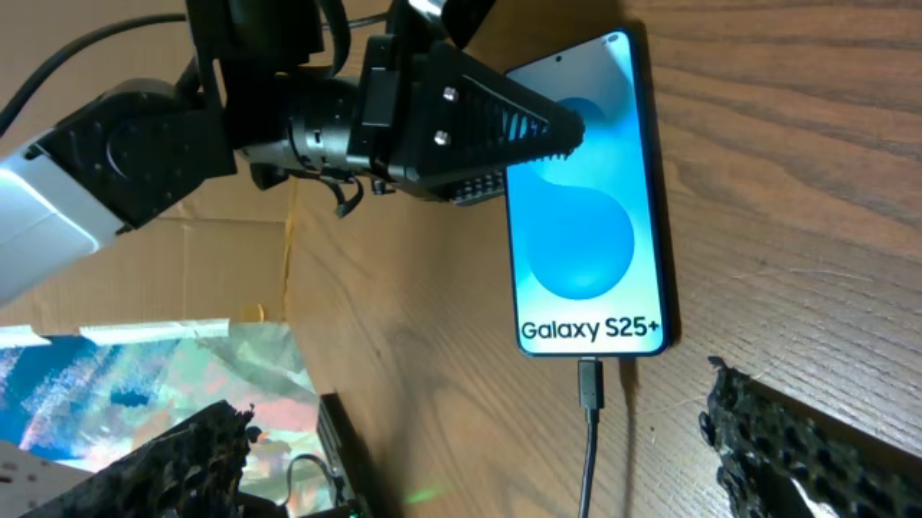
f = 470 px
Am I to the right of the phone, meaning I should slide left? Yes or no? No
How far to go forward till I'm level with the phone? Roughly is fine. Approx. 6 in
